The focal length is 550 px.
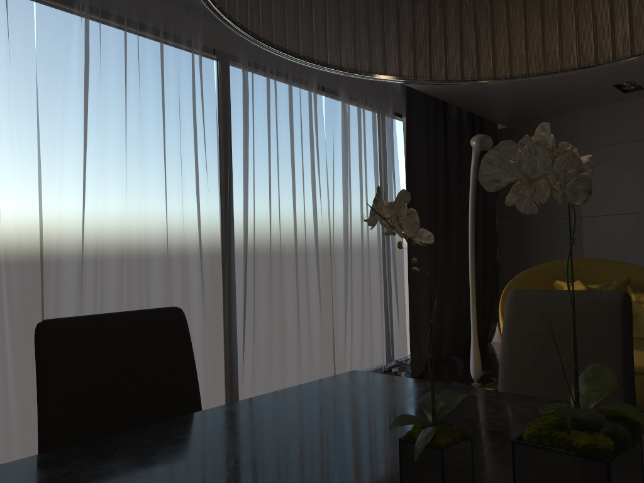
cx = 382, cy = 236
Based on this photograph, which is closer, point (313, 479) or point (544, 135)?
point (544, 135)

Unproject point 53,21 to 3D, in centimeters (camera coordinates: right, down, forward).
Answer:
(-167, -109, 281)

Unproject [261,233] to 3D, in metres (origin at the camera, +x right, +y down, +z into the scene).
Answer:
(-0.86, -0.02, 3.92)

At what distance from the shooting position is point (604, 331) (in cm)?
150

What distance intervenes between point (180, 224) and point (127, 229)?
32 centimetres

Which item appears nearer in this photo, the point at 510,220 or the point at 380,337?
the point at 380,337

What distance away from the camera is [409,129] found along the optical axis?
197 inches

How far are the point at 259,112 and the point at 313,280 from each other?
1332 millimetres

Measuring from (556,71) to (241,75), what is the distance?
3139 mm

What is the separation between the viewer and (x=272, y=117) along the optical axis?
4064mm

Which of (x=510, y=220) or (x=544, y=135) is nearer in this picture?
(x=544, y=135)

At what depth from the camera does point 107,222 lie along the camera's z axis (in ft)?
9.92

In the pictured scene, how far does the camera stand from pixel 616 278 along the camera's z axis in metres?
4.28

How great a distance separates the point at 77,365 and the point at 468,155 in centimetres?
492

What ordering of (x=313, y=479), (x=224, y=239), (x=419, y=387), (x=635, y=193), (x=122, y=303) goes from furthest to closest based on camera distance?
1. (x=635, y=193)
2. (x=224, y=239)
3. (x=122, y=303)
4. (x=419, y=387)
5. (x=313, y=479)

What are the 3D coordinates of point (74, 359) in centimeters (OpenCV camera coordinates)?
(-71, 29, 128)

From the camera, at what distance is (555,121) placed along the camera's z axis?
5902 mm

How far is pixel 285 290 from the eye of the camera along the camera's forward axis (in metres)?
4.11

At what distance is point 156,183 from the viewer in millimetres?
3231

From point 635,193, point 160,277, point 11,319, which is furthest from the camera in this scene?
point 635,193

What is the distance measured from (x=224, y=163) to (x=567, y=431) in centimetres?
337

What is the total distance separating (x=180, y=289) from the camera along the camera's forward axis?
3341mm

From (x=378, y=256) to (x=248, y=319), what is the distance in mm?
1566
